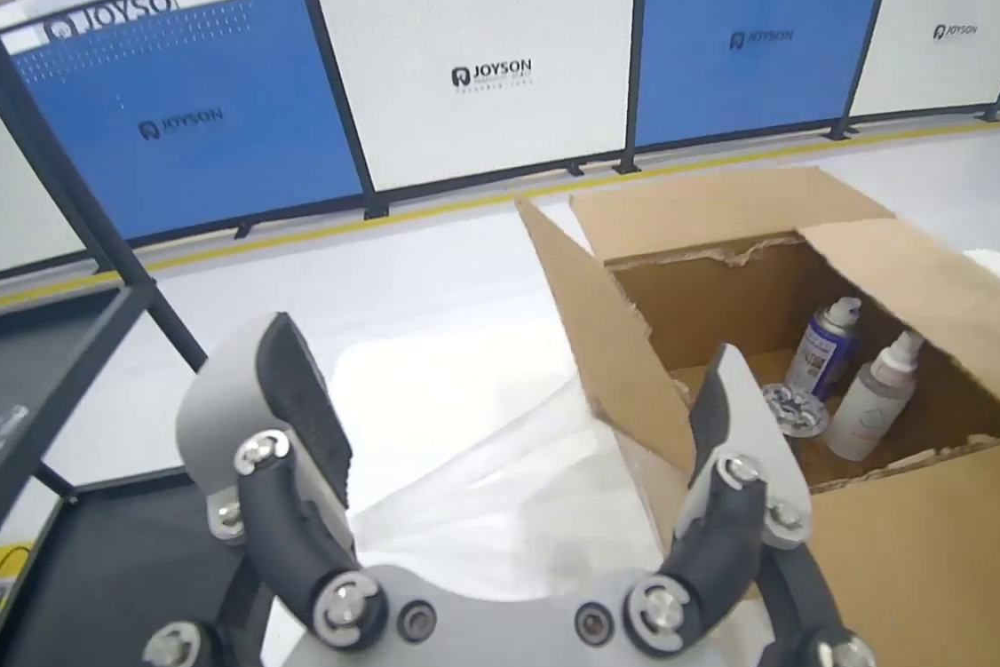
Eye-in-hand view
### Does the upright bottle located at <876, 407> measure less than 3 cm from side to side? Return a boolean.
false

